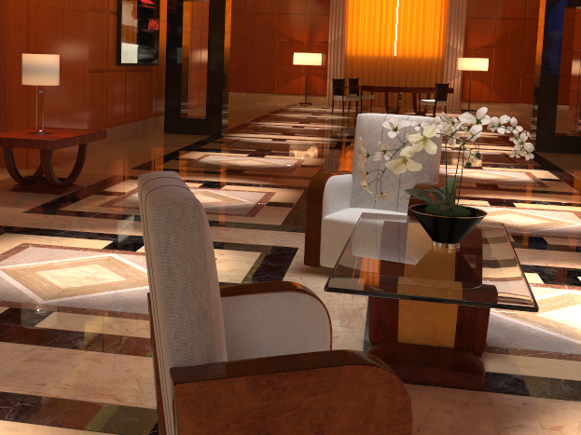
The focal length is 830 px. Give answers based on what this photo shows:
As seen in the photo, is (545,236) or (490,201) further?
(490,201)

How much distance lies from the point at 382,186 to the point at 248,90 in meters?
20.1

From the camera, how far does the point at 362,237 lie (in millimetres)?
3852

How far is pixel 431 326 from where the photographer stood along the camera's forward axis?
348 cm

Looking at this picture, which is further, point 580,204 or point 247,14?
point 247,14

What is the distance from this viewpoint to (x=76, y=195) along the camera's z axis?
7.43 metres

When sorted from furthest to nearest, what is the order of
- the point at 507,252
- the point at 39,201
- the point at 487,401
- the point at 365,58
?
the point at 365,58, the point at 39,201, the point at 507,252, the point at 487,401

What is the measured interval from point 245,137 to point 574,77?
7.80m

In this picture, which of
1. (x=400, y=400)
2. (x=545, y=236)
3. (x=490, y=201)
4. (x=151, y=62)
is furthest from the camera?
(x=151, y=62)

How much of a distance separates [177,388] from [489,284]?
162 cm

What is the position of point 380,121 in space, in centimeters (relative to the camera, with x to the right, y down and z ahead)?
(57, -61, 527)

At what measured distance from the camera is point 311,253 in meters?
5.08

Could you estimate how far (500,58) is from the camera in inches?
942

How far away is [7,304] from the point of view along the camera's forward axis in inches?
165

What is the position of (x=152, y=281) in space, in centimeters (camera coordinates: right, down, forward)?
(-36, 17, 217)

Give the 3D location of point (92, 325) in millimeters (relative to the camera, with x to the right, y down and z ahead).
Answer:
(-943, 516, 3938)

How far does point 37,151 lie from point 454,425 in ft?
22.5

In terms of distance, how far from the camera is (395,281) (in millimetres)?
3105

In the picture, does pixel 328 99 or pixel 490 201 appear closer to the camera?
pixel 490 201

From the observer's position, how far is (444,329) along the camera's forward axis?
3.48 metres

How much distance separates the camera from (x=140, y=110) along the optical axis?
12.8 meters

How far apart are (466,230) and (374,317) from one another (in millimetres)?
567

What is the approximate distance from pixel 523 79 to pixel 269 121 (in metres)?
9.99
